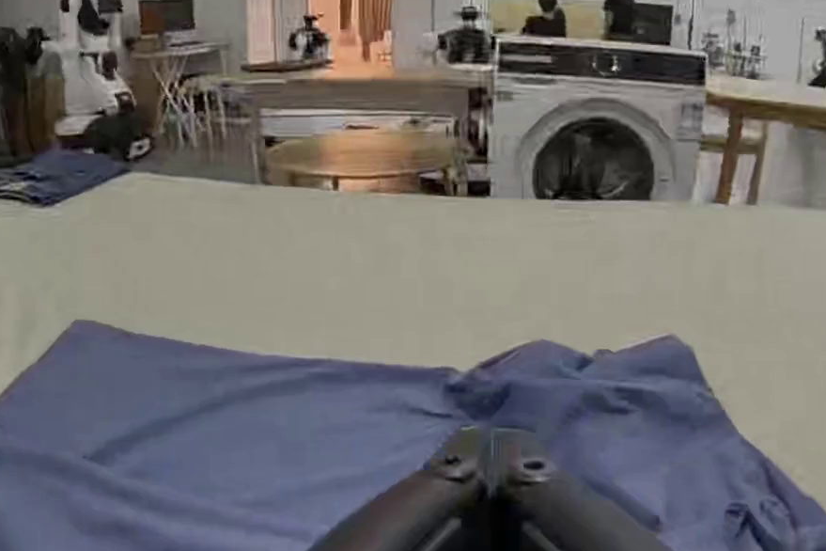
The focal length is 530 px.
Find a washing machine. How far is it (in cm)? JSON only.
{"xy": [587, 117], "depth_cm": 141.8}
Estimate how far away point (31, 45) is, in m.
3.101
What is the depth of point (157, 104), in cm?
408.5
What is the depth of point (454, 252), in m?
0.729
